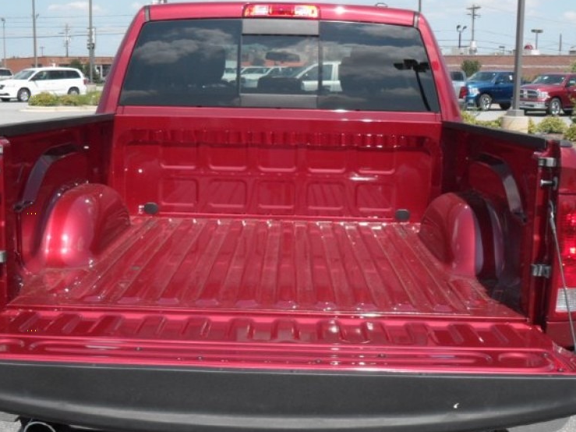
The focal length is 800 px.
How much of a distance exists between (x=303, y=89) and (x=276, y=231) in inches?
35.0

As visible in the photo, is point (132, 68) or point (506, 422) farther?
point (132, 68)

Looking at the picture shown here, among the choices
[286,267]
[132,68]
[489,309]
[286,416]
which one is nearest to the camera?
[286,416]

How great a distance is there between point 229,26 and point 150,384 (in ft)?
9.00

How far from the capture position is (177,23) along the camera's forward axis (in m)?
4.69

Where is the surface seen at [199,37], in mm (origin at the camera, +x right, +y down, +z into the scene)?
(-513, -1041, 4686)

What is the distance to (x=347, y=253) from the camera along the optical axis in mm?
3961

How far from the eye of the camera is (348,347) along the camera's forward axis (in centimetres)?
271

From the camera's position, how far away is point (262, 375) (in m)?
2.46

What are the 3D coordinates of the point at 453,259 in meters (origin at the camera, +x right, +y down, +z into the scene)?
(0.75, 0.20, 3.67)

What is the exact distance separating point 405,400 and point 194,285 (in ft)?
4.02

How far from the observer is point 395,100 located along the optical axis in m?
4.62

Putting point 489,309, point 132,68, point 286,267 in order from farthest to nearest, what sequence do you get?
1. point 132,68
2. point 286,267
3. point 489,309

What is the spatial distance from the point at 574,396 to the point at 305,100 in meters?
2.57

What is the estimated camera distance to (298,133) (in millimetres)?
4534

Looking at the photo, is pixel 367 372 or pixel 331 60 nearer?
pixel 367 372

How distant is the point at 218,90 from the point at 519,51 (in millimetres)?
17383

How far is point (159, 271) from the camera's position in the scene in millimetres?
3594

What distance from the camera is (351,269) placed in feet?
12.1

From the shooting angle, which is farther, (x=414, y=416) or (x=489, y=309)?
(x=489, y=309)

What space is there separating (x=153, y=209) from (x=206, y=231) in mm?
409

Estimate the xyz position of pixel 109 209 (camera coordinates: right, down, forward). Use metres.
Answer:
(-0.89, -0.03, 4.00)

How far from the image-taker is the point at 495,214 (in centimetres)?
358
